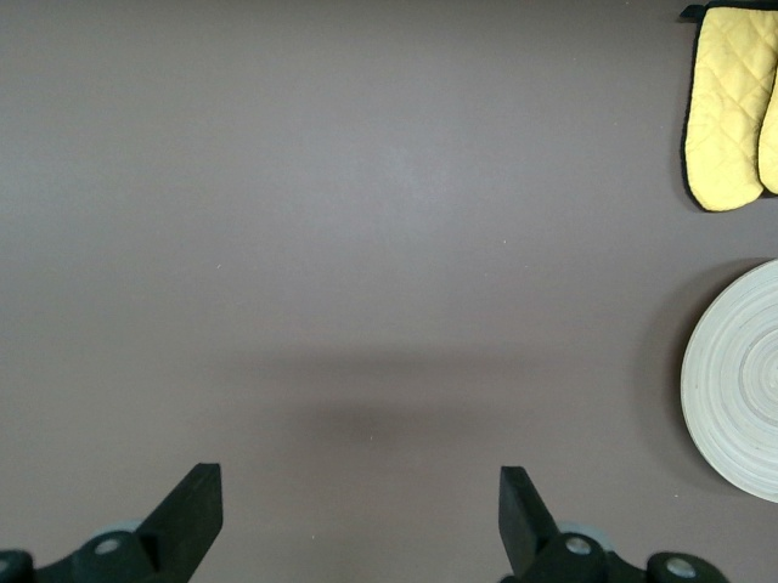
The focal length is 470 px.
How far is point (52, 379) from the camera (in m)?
0.57
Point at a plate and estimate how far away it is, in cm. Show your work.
Pixel: (731, 361)
Edge pixels: (729, 286), (729, 481)
Span in the image = 481 - 286 = 195 px
True span ~ 23.5 cm
Depth = focal length * true span / span in the image = 470 * 23.5 / 195 = 56.6 cm
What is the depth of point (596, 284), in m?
0.56
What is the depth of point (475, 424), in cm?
57.3
